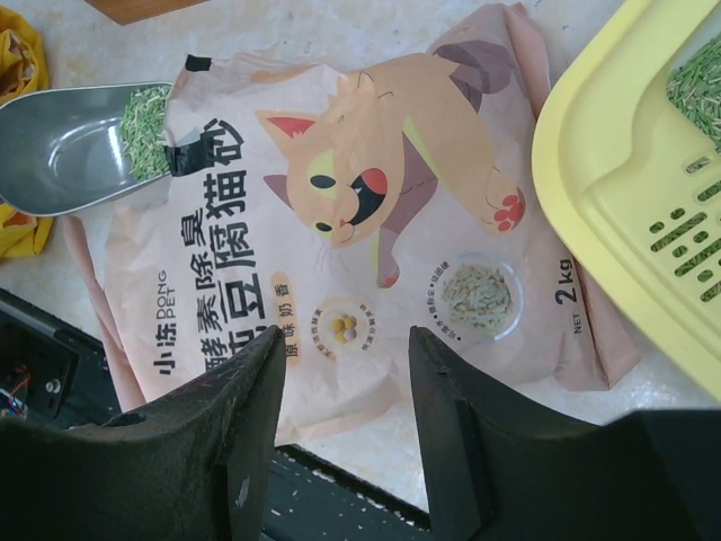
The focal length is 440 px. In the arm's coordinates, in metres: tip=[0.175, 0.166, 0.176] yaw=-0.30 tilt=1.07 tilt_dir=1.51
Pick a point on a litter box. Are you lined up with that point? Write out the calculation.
Litter box: pixel (624, 197)
Spot straight below the gripper: (449, 338)
Offset right in the image ~ 0.096 m
Offset up in the image ~ 0.058 m
Image right, in the arm's axes = (cos(yaw), sin(yaw)) = (cos(-0.30), sin(-0.30)) = (0.955, -0.296)
Image up, in the arm's axes = (-sin(yaw), cos(yaw)) = (0.296, 0.955)
Move = offset right * image right + offset up * image up = 0.096 * (0.955, -0.296) + 0.058 * (0.296, 0.955) = (0.109, 0.027) m
Goal = tip + move = (0.175, 0.166) + (0.109, 0.027) = (0.284, 0.193) m
Distance to move = sqrt(0.109**2 + 0.027**2) = 0.112 m
Lined up (within 0.02 m)? 0.112 >= 0.02, so no
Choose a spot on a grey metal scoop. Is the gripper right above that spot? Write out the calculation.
Grey metal scoop: pixel (63, 163)
Spot straight below the gripper: (449, 338)
Offset right in the image ~ -0.251 m
Offset up in the image ~ 0.121 m
Image right, in the arm's axes = (cos(yaw), sin(yaw)) = (cos(-0.30), sin(-0.30)) = (0.955, -0.296)
Image up, in the arm's axes = (-sin(yaw), cos(yaw)) = (0.296, 0.955)
Move = offset right * image right + offset up * image up = -0.251 * (0.955, -0.296) + 0.121 * (0.296, 0.955) = (-0.204, 0.190) m
Goal = tip + move = (0.175, 0.166) + (-0.204, 0.190) = (-0.029, 0.356) m
Distance to move = sqrt((-0.204)**2 + 0.190**2) = 0.279 m
Lined up (within 0.02 m)? 0.279 >= 0.02, so no
